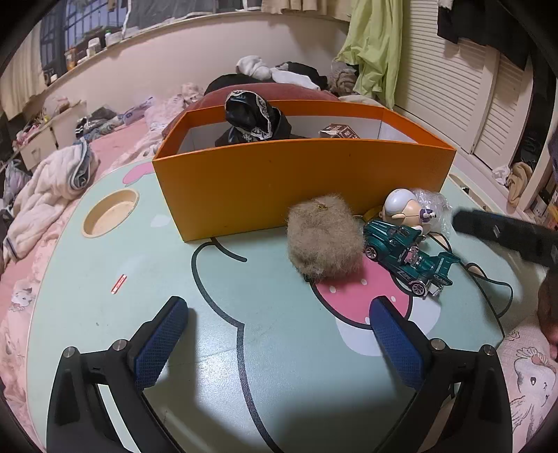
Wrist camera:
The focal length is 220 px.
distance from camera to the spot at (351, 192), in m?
0.143 m
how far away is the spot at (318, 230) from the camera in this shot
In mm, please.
117 mm
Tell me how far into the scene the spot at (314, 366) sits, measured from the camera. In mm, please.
92 mm
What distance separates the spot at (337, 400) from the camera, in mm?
79 mm
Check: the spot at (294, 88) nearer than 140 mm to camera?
No
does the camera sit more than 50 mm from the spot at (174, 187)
Yes
